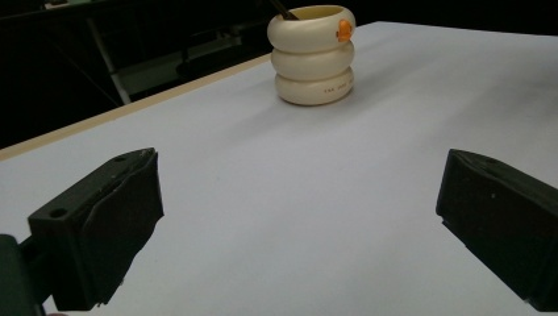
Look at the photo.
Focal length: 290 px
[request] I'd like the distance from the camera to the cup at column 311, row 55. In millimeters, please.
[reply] ~321 mm
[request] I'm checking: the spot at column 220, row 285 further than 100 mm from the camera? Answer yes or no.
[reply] Yes
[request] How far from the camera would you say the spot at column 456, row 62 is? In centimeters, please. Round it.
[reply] ~42 cm
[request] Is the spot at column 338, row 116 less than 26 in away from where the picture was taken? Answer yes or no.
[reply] Yes
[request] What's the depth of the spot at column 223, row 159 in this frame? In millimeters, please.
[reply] ~292 mm
